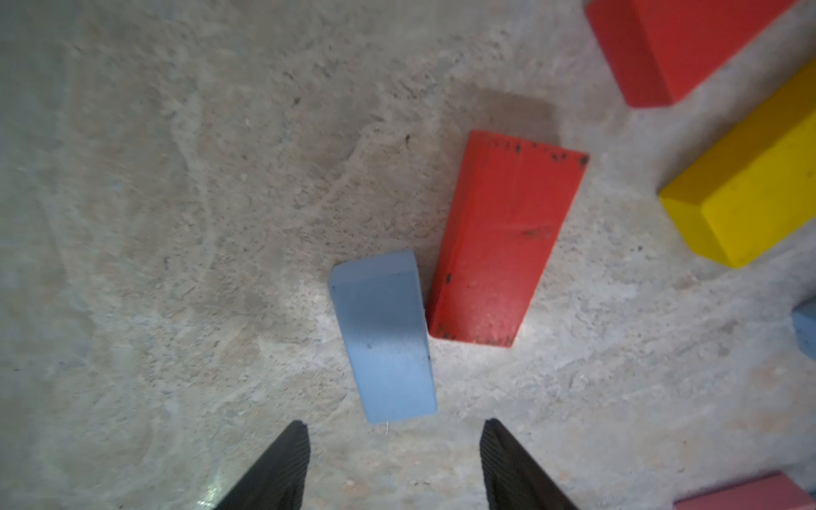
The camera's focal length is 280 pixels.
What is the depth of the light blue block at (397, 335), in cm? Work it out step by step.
Actual size ≈ 2.7 cm
Edge pixels: (344, 345), (427, 330)
Apparent size = sqrt((427 - 344)^2 + (345 - 330)^2) = 84 px
Depth = focal length * actual size / apparent size = 280 * 2.7 / 84 = 9.0 cm
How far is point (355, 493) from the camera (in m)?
0.153
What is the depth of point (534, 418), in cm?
13.3
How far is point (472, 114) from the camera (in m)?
0.079
